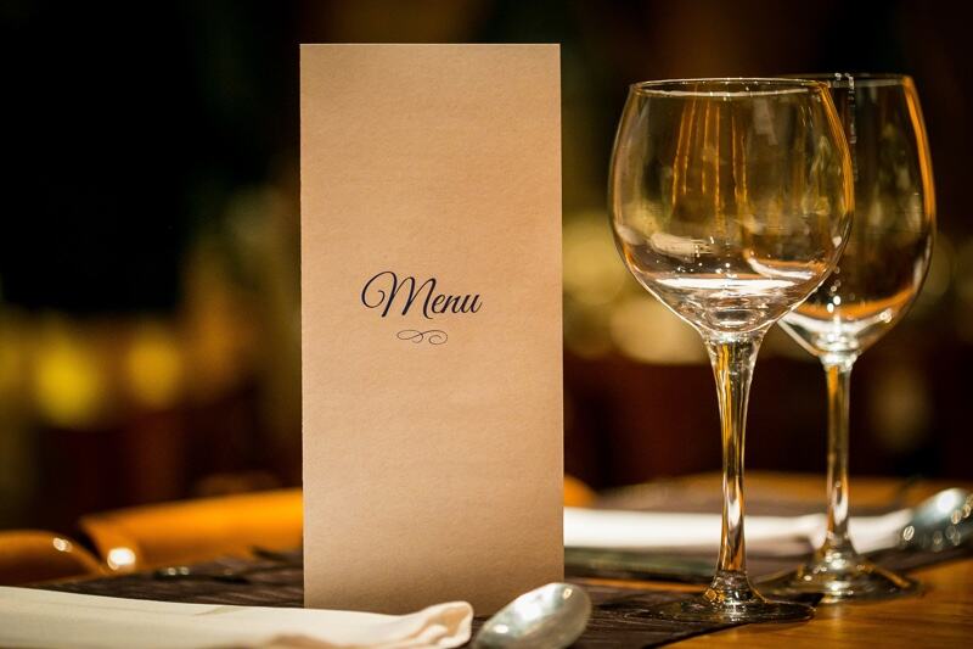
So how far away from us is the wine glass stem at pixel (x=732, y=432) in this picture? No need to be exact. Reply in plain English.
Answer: Relative to the camera, the wine glass stem at pixel (x=732, y=432) sits at a depth of 85 centimeters.
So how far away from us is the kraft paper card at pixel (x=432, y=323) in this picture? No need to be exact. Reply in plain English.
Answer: Relative to the camera, the kraft paper card at pixel (x=432, y=323) sits at a depth of 85 centimeters.
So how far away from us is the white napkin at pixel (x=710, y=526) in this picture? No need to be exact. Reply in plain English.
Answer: Relative to the camera, the white napkin at pixel (x=710, y=526) sits at a depth of 106 centimeters.
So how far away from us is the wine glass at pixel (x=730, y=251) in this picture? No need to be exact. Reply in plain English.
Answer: Relative to the camera, the wine glass at pixel (x=730, y=251) sits at a depth of 82 centimeters.
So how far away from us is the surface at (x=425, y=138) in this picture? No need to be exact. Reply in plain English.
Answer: Relative to the camera, the surface at (x=425, y=138) sits at a depth of 85 centimeters.
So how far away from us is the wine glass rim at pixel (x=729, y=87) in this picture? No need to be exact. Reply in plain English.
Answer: Relative to the camera, the wine glass rim at pixel (x=729, y=87) sits at a depth of 83 centimeters.
